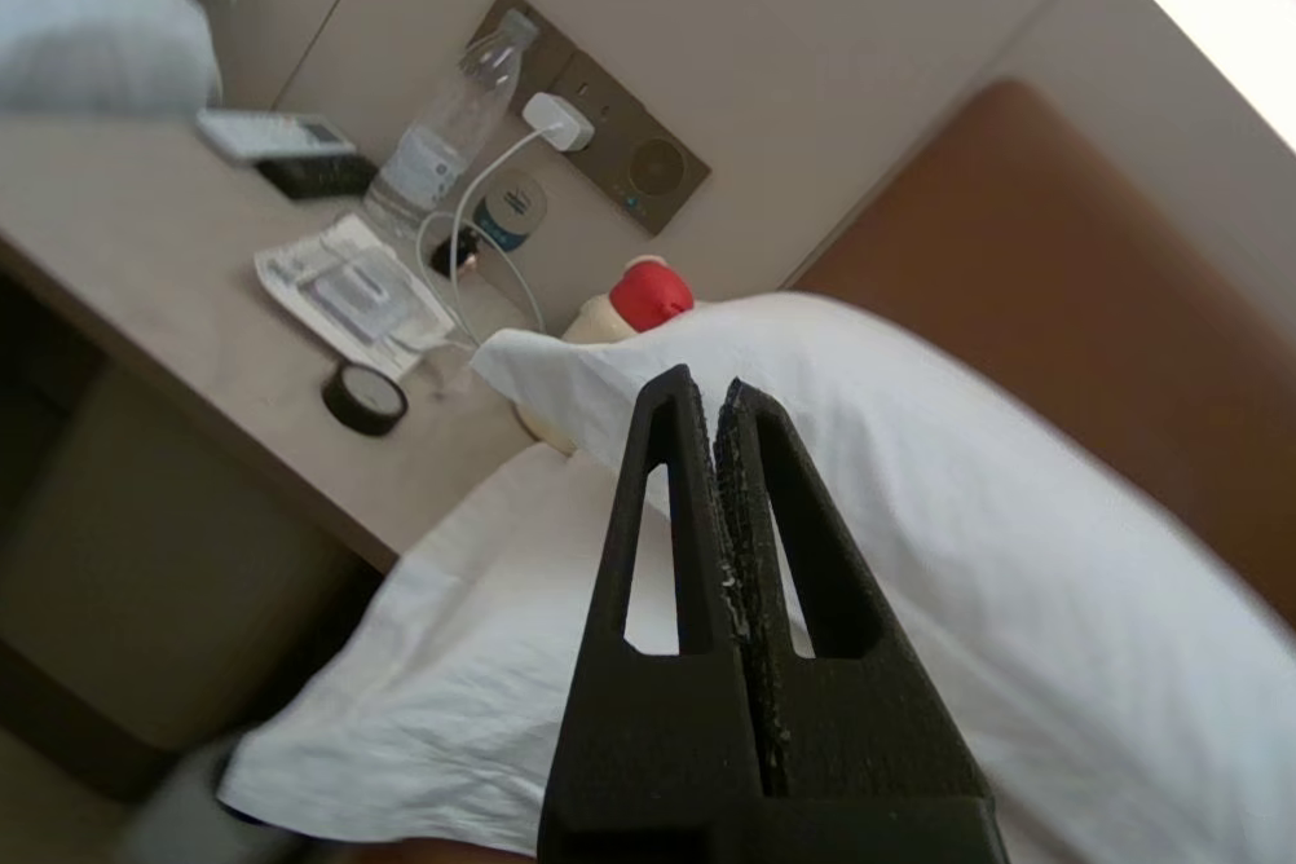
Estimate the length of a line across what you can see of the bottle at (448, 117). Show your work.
Actual size ≈ 6.7 cm
Endpoints: (428, 103), (484, 143)
Size in the image = √((484 − 428)² + (143 − 103)²) = 69 px
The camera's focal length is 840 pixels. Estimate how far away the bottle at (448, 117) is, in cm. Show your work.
Depth = focal length × actual size / size in the image = 840 × 6.7 / 69 = 81.6 cm
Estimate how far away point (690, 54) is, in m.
0.840
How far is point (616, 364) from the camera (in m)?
0.449
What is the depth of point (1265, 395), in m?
0.817
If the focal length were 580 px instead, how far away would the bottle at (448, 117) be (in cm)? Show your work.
Depth = focal length × actual size / size in the image = 580 × 6.7 / 69 = 56.3 cm
